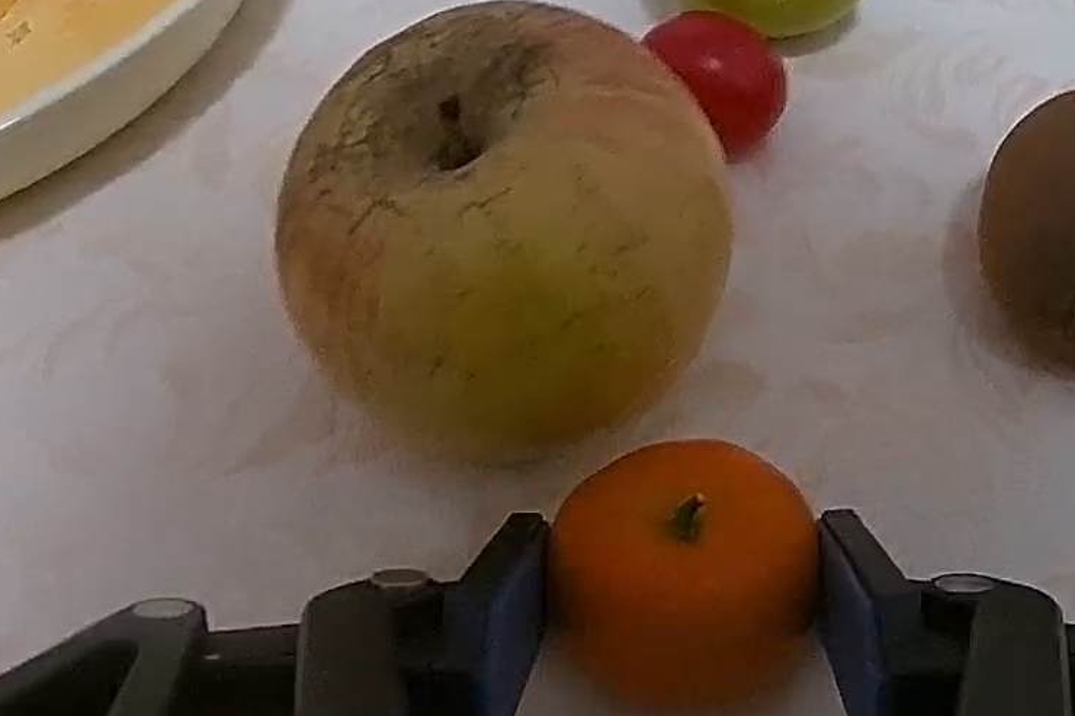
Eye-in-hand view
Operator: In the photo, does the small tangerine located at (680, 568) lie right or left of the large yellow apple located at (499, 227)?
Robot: Right.
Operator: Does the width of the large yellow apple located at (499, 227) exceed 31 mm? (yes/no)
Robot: Yes.
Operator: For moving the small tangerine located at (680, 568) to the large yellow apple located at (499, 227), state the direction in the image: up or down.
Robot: Up.
